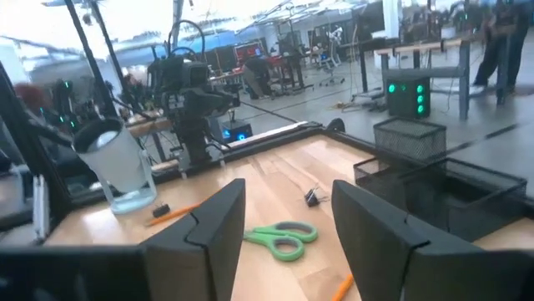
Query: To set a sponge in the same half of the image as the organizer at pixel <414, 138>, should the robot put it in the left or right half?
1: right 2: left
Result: 1: right
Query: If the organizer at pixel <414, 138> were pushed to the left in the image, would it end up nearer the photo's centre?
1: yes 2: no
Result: 1: yes
